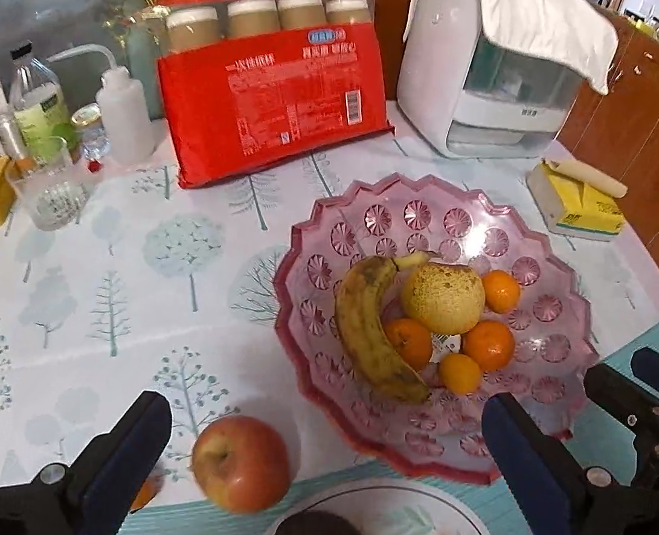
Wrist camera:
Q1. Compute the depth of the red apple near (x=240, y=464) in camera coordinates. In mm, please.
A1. about 195 mm

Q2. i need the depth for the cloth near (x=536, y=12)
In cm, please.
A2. about 31.0 cm

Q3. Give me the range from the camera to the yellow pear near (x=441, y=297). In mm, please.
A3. about 282 mm

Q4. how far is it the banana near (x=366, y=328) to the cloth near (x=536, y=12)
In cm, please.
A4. about 41.3 cm

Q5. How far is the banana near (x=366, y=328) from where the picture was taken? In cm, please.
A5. about 26.4 cm

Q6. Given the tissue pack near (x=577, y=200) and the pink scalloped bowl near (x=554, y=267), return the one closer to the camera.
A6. the pink scalloped bowl

